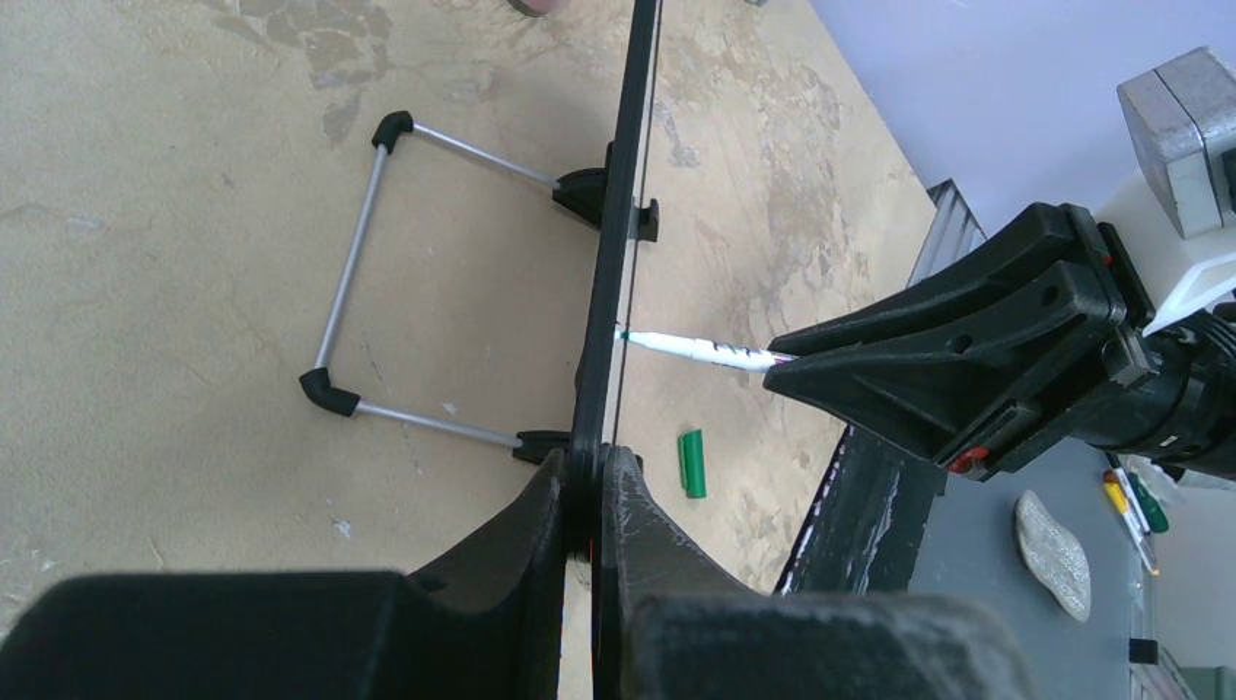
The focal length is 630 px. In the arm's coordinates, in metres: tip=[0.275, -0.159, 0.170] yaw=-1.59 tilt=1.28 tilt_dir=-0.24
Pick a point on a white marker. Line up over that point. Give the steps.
White marker: at (732, 356)
Going straight down, the gripper lands at: (391, 524)
Gap right in the image ≈ 0.110 m
Gap up in the image ≈ 0.071 m
Image right, in the arm's axes = (cos(yaw), sin(yaw)) = (cos(-1.59), sin(-1.59)) = (-0.019, -1.000)
Image up, in the arm's axes = (-sin(yaw), cos(yaw)) = (1.000, -0.019)
Move = gap right × image right + gap up × image up = 0.110 × (-0.019, -1.000) + 0.071 × (1.000, -0.019) = (0.069, -0.111) m
New position = tip + move = (0.275, -0.159) + (0.069, -0.111) = (0.344, -0.270) m
Distance to move = √(0.069² + (-0.111)²) = 0.131 m
Lined up before moving (within 0.02 m)? 0.131 ≥ 0.02, so no
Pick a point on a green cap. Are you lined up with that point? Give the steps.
Green cap: at (693, 438)
Going straight down, the gripper lands at: (391, 524)
Gap right in the image ≈ 0.174 m
Gap up in the image ≈ 0.063 m
Image right, in the arm's axes = (cos(yaw), sin(yaw)) = (cos(-1.59), sin(-1.59)) = (-0.019, -1.000)
Image up, in the arm's axes = (-sin(yaw), cos(yaw)) = (1.000, -0.019)
Move = gap right × image right + gap up × image up = 0.174 × (-0.019, -1.000) + 0.063 × (1.000, -0.019) = (0.060, -0.175) m
New position = tip + move = (0.275, -0.159) + (0.060, -0.175) = (0.335, -0.334) m
Distance to move = √(0.060² + (-0.175)²) = 0.185 m
Lined up (within 0.02 m)? 0.185 ≥ 0.02, so no
